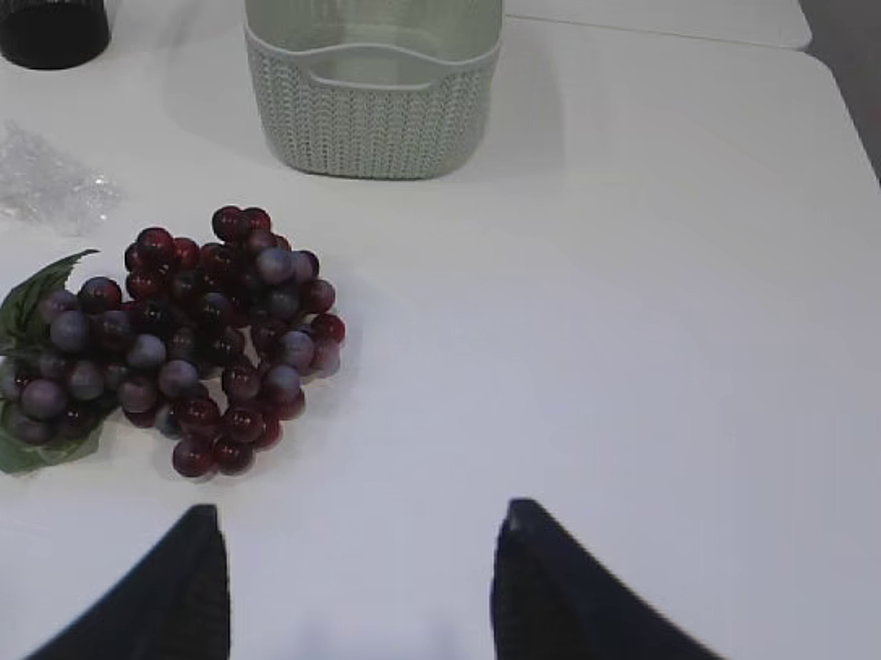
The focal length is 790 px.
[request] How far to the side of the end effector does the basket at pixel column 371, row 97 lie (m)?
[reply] 0.015 m right or so.
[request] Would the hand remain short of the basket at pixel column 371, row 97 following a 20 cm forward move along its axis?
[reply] yes
